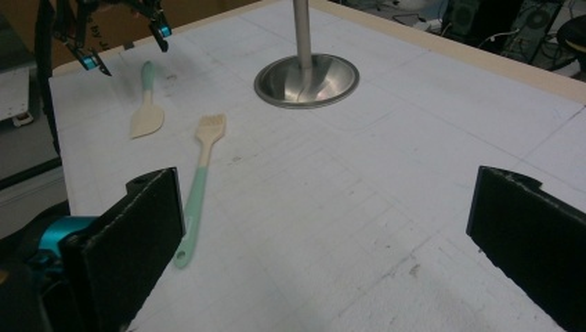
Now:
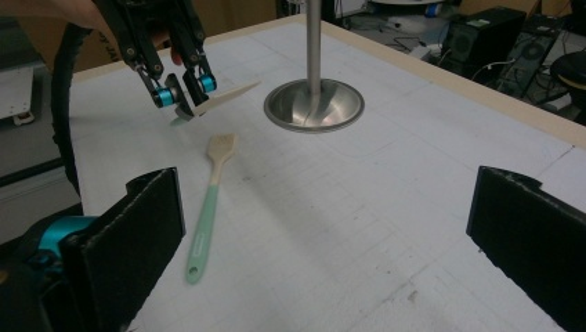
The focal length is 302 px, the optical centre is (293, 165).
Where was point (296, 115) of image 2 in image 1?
[288, 92]
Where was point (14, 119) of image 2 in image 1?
[13, 121]
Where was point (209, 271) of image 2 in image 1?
[198, 255]
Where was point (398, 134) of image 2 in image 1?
[396, 105]
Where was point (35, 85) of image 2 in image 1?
[31, 85]
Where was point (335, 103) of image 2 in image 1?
[329, 77]
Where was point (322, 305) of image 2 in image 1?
[318, 283]
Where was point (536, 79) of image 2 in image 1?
[542, 49]
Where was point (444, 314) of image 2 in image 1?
[449, 287]
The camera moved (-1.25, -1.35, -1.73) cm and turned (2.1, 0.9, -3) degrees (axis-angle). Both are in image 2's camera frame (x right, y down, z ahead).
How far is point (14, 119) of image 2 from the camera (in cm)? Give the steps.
Same point in image 1: (13, 121)
Lens distortion: small
With the camera's turn undone = (13, 121) rotated by (-2.1, -0.9, 3) degrees = (8, 117)
Disparity in x = 8 - 14 = -6 px, too small to triangulate
Depth by eye: about 158.9 cm
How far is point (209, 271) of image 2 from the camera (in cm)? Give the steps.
Same point in image 1: (198, 255)
Lens distortion: small
With the camera's turn undone = (198, 255) rotated by (-2.1, -0.9, 3) degrees = (187, 262)
Disparity in x = 187 - 209 = -22 px
Pixels from centre = 187 - 293 = -106 px
Depth = (focal length * move right - pixels from centre * move ahead) / disparity = (302 * (-1.25) - (-106) * (-1.73)) / (-22) = (-377.5 - 183.38) / (-22) = -560.88 / (-22) = 25.5 cm
